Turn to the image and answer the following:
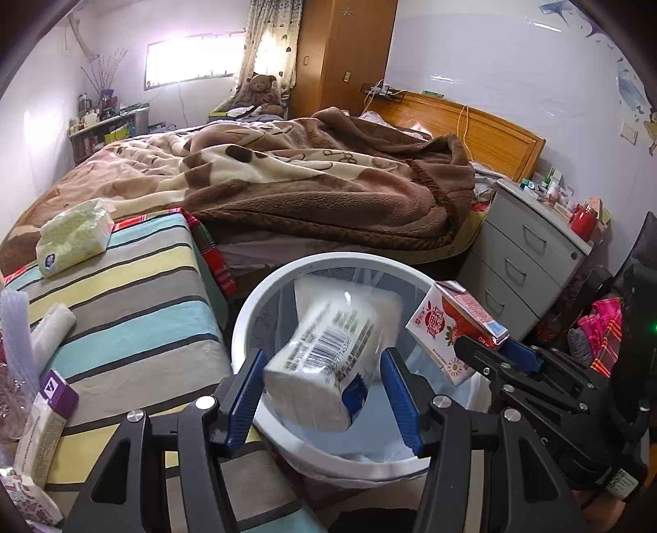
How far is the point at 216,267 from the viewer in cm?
43.5

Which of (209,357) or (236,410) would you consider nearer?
(236,410)

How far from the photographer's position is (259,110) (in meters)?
1.798

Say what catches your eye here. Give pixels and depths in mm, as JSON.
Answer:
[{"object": "bin", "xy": [246, 324], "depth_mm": 206}, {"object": "tissue pack", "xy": [329, 361], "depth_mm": 94}]

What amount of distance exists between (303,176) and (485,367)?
0.610m

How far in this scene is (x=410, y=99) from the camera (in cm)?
126.6

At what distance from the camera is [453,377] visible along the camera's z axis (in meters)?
0.166

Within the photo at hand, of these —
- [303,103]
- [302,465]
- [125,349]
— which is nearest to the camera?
[302,465]

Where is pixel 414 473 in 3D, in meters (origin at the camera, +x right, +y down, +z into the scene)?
(0.060, 0.126, 0.130)

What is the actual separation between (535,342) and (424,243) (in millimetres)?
665

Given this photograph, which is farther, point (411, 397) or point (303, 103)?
point (303, 103)

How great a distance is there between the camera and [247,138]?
695 mm

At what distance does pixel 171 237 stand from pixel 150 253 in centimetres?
4.0

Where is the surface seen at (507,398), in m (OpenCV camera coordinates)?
(0.084, 0.052, 0.087)

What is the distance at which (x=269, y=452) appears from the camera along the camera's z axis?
0.144 metres

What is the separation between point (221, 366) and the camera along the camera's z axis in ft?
0.598

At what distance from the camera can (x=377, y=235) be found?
1.772 ft

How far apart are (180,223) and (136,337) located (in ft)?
0.662
